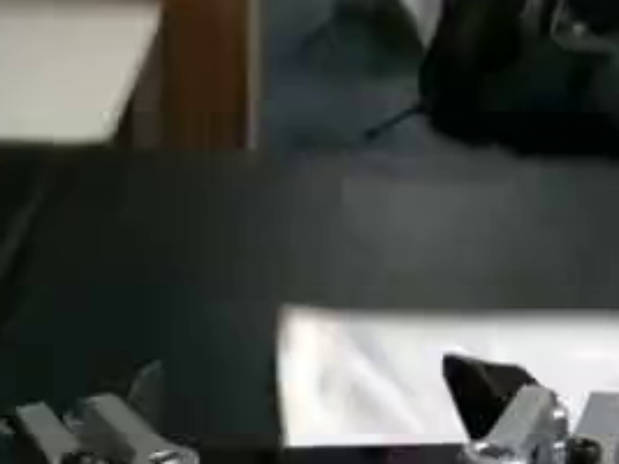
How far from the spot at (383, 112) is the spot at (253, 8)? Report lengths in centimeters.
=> Around 184.3 cm.
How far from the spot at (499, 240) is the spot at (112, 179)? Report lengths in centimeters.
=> Around 29.8 cm.
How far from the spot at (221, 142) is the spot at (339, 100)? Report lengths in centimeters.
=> Around 180.5 cm.
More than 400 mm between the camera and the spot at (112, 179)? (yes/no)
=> Yes
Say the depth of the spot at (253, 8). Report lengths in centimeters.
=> Maybe 105.9 cm.
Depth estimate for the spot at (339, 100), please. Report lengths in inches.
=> I'd say 116.4 in.
